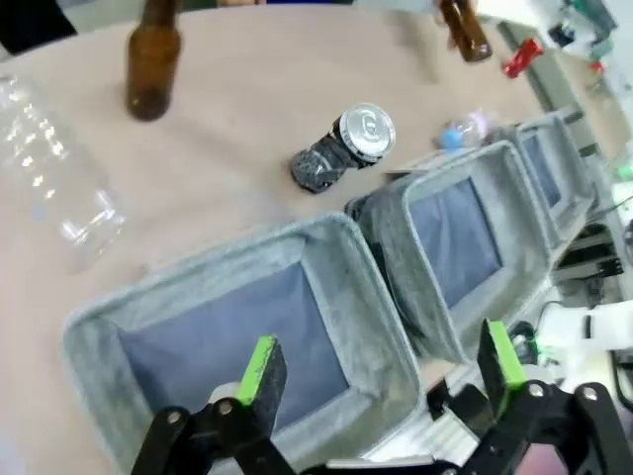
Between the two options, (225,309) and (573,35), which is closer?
(225,309)

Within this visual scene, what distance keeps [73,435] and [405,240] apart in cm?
39.5

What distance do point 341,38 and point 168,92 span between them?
12.33 inches

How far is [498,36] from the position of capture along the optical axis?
78.2 centimetres

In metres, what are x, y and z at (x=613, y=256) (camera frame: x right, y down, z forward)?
(1.529, 0.072, 1.392)

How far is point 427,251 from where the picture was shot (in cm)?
47.5

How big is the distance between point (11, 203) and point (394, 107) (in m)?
0.528

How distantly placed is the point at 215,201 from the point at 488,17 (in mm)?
992

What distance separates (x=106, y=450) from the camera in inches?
8.06

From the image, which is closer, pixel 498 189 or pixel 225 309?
pixel 225 309

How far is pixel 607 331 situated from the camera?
1.896 feet

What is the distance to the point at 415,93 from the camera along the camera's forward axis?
0.550 m

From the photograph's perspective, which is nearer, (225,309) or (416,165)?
(225,309)

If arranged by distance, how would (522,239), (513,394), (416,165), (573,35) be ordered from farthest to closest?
(573,35) → (522,239) → (416,165) → (513,394)

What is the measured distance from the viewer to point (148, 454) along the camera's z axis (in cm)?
7.7

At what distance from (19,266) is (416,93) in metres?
0.608

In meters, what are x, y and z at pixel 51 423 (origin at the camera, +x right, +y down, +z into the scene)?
(-0.260, 0.177, 0.250)

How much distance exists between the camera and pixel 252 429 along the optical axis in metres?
0.088

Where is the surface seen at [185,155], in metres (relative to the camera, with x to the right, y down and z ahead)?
(-0.143, -0.095, 0.366)

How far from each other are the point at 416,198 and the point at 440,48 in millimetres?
379

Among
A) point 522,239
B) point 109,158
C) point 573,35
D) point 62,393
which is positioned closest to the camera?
point 62,393

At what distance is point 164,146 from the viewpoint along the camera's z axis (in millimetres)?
358

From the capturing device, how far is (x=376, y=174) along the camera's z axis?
1.556 feet
